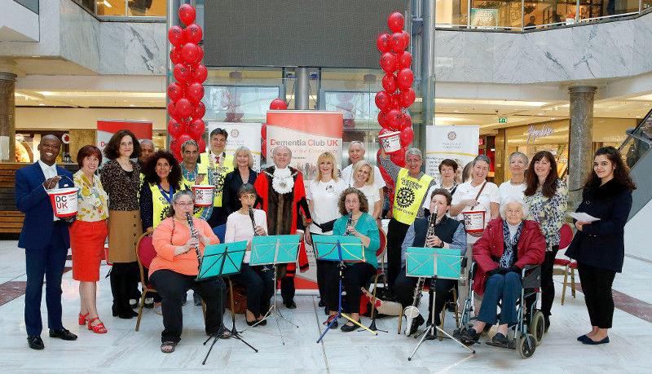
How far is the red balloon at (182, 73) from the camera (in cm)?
706.6
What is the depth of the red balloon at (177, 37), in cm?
703.5
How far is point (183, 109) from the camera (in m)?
6.910
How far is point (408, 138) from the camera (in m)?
7.297
